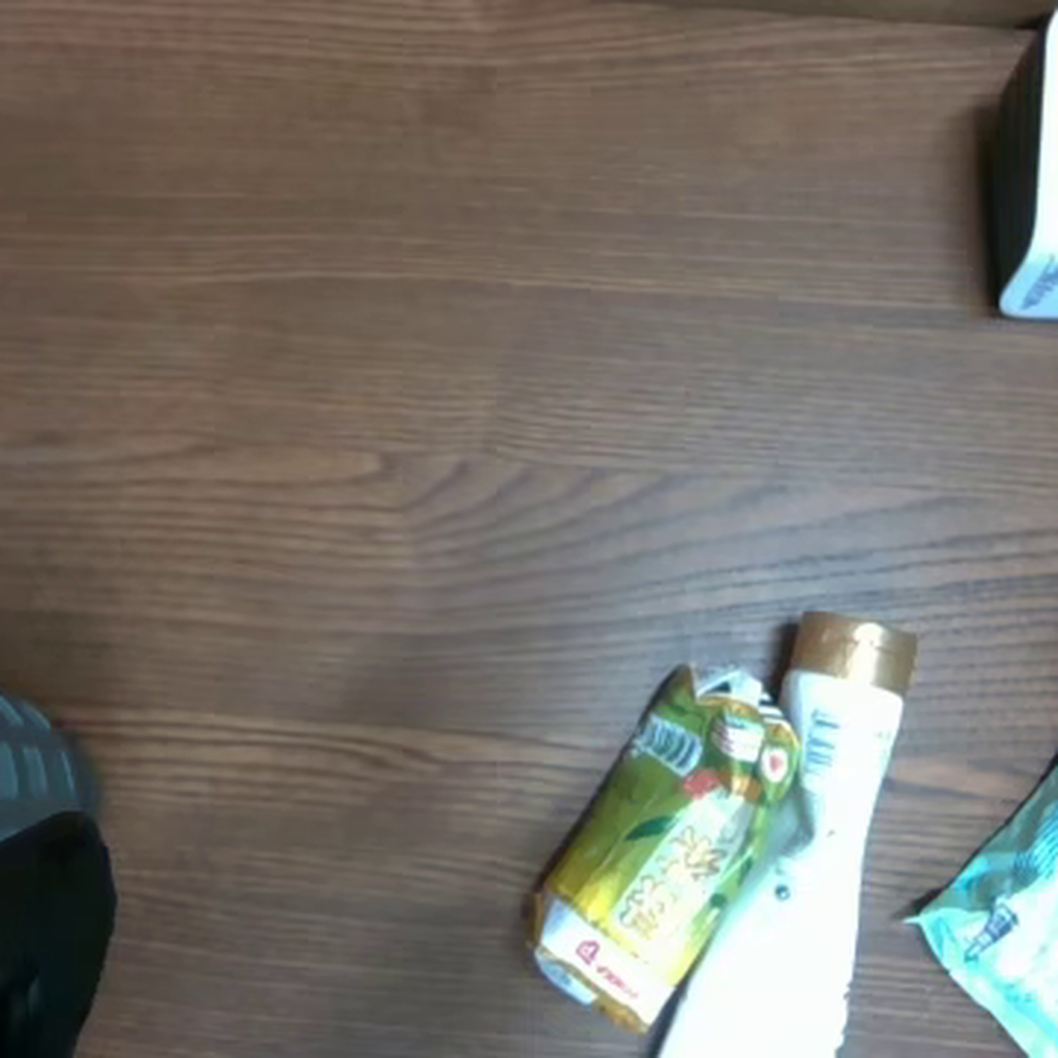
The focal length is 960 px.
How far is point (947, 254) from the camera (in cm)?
46.6
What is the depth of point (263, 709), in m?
0.416
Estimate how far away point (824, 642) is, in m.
0.381
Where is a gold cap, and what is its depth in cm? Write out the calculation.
Pixel: (847, 648)
Edge pixels: (796, 635), (913, 665)
Apparent span = √((913 − 796)² + (665 − 635)²) = 121 px
Physical span ≈ 4.8 cm
Distance = focal length × physical span ÷ apparent span = 960 × 4.8 ÷ 121 = 38.1 cm
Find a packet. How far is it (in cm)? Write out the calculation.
Pixel: (639, 886)
Edge pixels: (573, 997), (760, 688)
Apparent span = √((760 − 573)² + (997 − 688)²) = 361 px
Physical span ≈ 13.7 cm
Distance = focal length × physical span ÷ apparent span = 960 × 13.7 ÷ 361 = 36.4 cm
